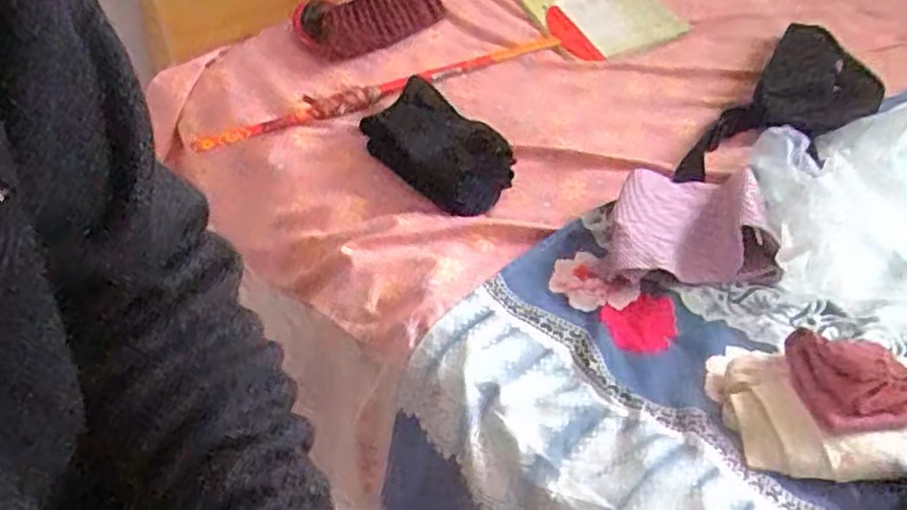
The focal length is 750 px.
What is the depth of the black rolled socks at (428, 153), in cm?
82.2
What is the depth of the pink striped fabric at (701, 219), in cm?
74.7
